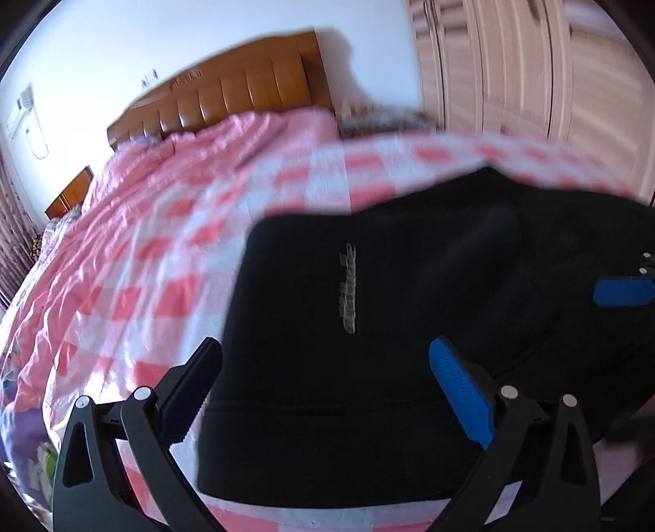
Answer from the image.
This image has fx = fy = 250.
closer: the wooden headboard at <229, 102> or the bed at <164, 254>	The bed
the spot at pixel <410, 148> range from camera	37.3 centimetres
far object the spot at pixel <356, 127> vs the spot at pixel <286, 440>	The spot at pixel <356, 127>
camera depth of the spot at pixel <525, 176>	27.2 centimetres
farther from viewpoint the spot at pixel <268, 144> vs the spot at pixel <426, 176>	The spot at pixel <268, 144>
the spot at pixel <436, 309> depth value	15.2 centimetres
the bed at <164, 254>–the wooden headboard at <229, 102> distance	139.3 centimetres
